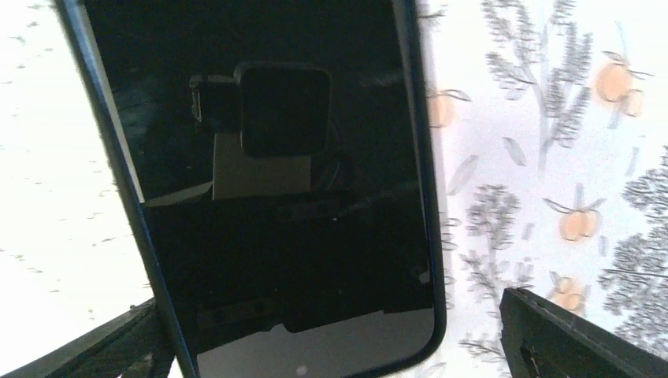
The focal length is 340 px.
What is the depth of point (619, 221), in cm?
11.8
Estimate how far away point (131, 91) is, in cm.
7.9
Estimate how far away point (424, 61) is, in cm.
9.4
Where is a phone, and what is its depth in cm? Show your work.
Location: (268, 145)
Edges: (121, 196), (433, 170)
Size in the image = √((433 − 121)² + (196 − 170)²) = 313 px
Real size ≈ 8.6 cm
Distance = focal length × real size / size in the image = 340 × 8.6 / 313 = 9.3 cm
